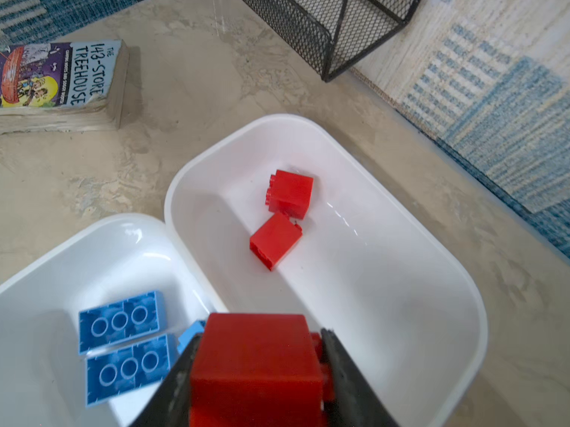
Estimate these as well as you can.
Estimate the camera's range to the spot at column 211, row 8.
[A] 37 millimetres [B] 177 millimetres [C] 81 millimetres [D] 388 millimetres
D
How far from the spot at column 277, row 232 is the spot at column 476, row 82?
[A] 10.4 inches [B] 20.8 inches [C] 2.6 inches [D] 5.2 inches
A
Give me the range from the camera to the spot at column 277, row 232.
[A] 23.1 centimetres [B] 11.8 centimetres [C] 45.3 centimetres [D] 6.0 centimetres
A
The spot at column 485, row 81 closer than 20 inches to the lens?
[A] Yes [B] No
A
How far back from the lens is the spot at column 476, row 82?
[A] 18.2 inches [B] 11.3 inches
B
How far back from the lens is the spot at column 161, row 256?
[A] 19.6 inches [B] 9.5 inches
B
